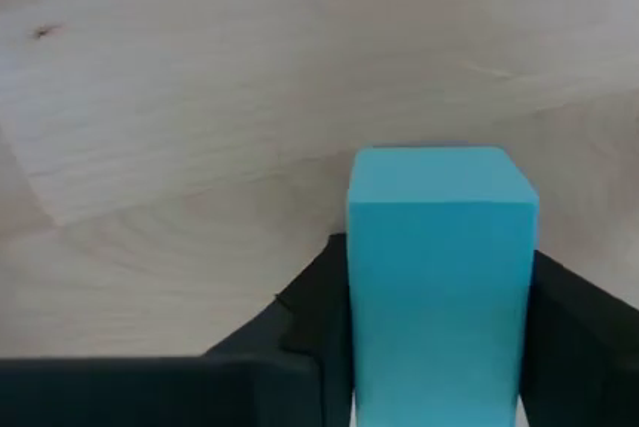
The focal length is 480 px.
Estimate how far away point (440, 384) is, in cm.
8.3
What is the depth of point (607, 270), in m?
0.13
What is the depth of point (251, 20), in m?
0.10
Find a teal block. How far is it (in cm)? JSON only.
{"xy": [440, 201], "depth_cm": 7.3}
